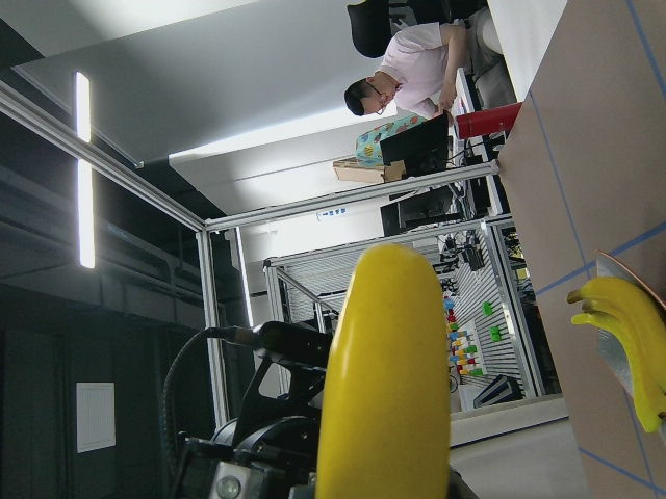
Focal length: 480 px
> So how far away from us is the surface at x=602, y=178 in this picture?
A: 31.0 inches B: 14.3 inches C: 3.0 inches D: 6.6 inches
A
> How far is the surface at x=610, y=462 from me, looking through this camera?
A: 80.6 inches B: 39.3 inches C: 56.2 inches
B
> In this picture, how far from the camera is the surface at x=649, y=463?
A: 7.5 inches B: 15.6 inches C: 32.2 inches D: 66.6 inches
C
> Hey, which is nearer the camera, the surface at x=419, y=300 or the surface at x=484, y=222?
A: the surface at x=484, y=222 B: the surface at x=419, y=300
B
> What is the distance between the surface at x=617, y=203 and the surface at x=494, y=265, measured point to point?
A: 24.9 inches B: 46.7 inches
B
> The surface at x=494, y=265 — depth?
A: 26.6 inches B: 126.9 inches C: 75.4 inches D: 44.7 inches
C
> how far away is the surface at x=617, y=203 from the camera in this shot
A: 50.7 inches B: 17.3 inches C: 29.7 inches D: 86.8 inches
C
